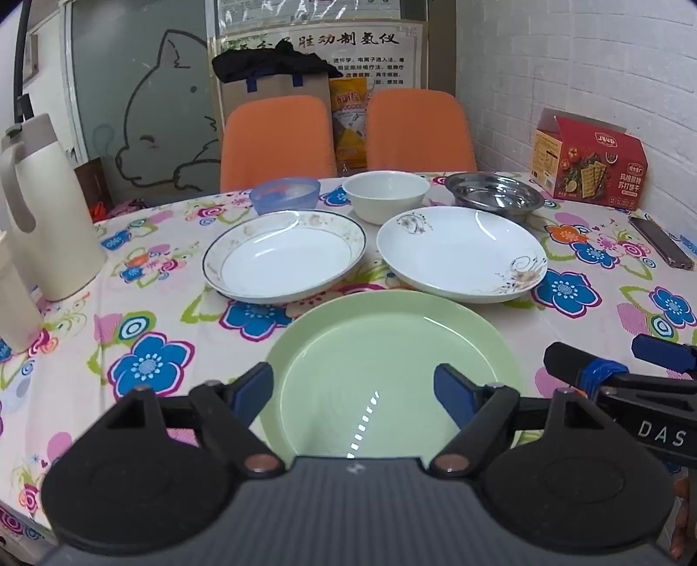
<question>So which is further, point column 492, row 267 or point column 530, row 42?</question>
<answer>Point column 530, row 42.</answer>
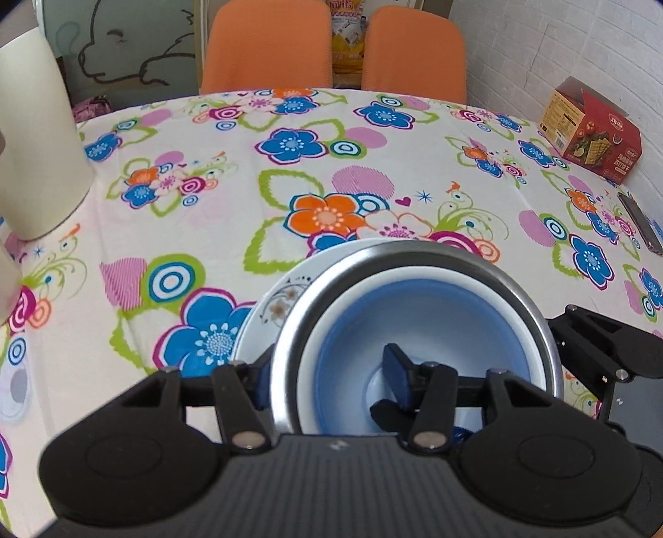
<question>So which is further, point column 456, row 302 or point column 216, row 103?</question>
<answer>Point column 216, row 103.</answer>
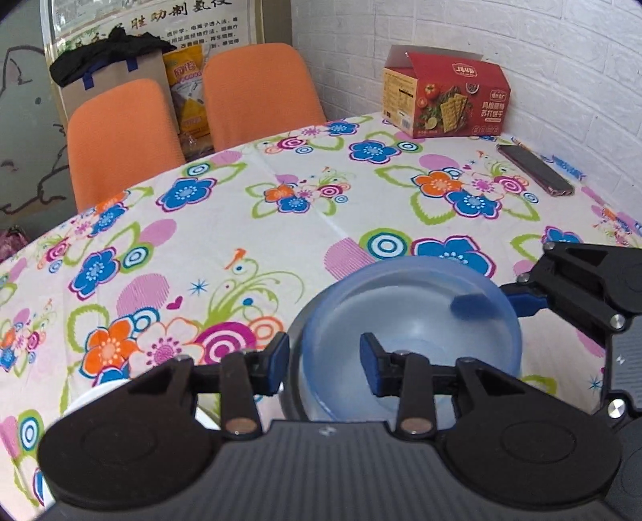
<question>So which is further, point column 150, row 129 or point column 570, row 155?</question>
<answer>Point column 150, row 129.</answer>
